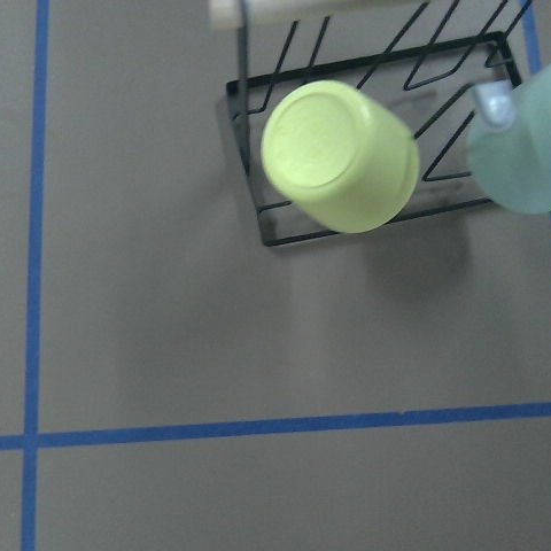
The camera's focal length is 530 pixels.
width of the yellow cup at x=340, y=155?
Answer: Roughly 6.2 centimetres
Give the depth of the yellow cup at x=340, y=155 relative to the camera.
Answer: Roughly 24.8 centimetres
